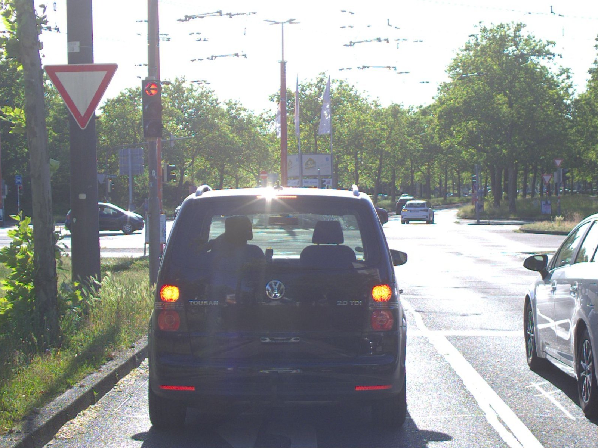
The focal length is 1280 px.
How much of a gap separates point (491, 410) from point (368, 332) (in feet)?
5.97

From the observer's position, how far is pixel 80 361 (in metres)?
11.0

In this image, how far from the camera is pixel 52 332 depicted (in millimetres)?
12028

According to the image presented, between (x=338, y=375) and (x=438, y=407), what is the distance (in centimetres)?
200

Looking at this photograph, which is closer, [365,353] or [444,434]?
[365,353]

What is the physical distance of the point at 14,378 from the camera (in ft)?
29.5

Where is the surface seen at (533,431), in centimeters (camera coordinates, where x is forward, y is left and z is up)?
(858, -157, -138)

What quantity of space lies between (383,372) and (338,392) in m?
0.32

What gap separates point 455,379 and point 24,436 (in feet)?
14.9

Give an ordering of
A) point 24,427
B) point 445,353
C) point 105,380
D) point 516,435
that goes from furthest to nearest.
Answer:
point 445,353 > point 105,380 > point 516,435 > point 24,427

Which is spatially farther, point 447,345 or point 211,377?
point 447,345

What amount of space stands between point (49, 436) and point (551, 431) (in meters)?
3.29

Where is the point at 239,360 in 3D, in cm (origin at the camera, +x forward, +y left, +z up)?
(802, 37, -85)

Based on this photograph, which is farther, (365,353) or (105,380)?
(105,380)

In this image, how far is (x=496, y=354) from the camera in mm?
13058

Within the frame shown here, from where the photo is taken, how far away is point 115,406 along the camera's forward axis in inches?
383

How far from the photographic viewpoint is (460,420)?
903 centimetres

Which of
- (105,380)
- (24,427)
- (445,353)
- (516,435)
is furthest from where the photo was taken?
(445,353)

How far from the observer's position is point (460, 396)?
1017 cm

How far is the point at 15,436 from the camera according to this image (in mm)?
7710

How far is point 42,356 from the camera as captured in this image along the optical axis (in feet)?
37.4

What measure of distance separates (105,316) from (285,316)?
602 cm

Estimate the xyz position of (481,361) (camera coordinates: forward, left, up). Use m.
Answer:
(12.37, -1.76, -1.33)
